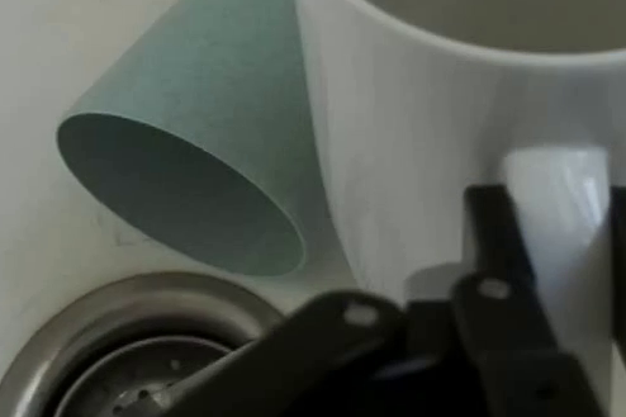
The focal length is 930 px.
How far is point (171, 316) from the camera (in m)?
0.318
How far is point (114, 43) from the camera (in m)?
0.364
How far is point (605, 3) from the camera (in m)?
0.211
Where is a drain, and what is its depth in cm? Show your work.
Location: (162, 322)
Edges: (68, 306), (131, 403)
Size in the image = √((131 − 68)² + (403 − 306)²) = 116 px
True size ≈ 4.0 cm
Depth = focal length × true size / size in the image = 930 × 4.0 / 116 = 32.1 cm
